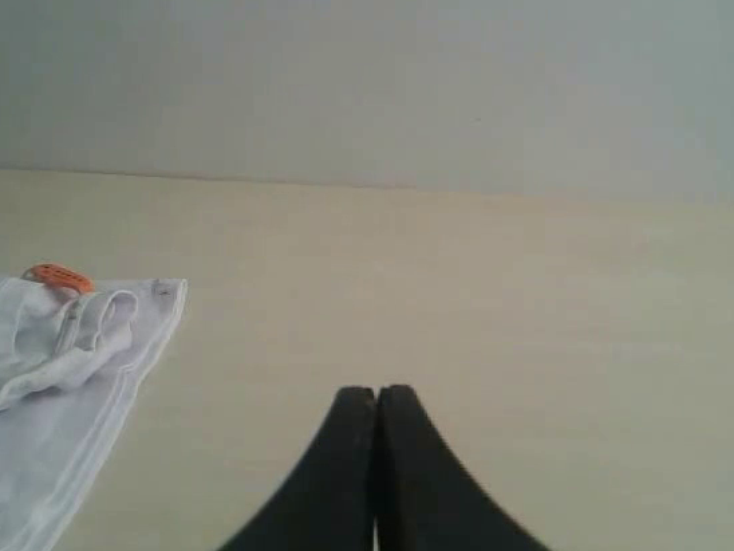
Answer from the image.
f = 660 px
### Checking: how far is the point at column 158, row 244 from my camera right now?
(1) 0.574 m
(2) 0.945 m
1

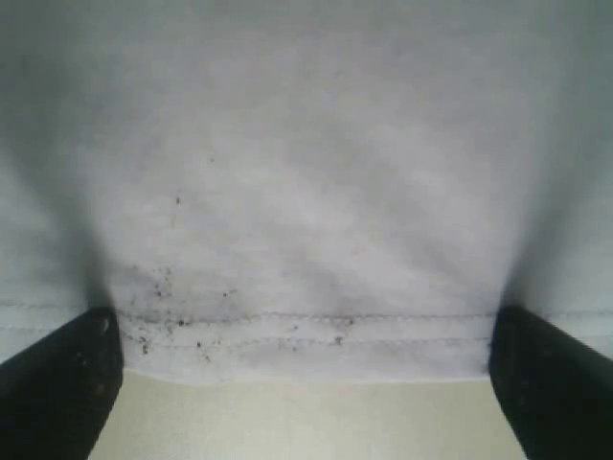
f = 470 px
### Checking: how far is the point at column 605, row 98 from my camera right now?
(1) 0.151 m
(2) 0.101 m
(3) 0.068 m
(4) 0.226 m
2

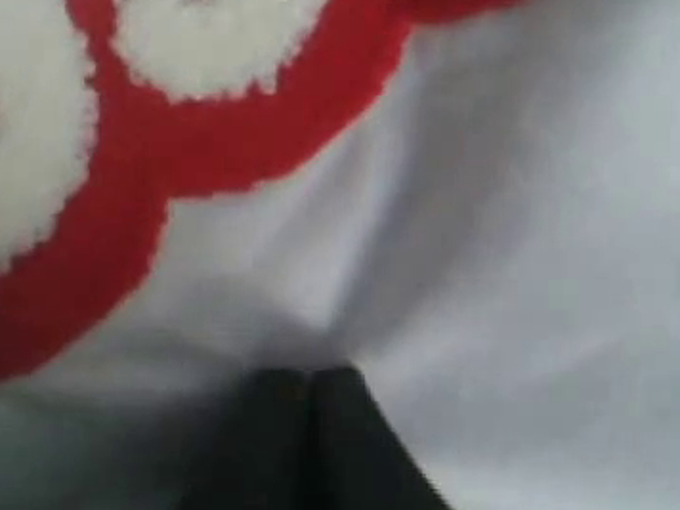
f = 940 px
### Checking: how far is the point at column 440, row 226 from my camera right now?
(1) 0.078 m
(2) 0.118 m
2

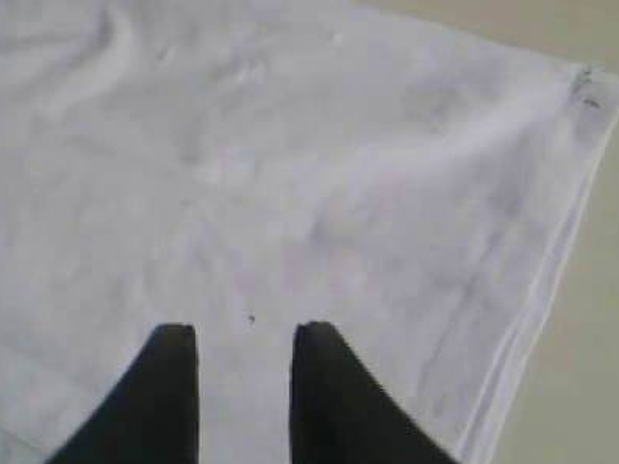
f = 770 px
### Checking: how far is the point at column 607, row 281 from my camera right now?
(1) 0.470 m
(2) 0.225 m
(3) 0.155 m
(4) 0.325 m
4

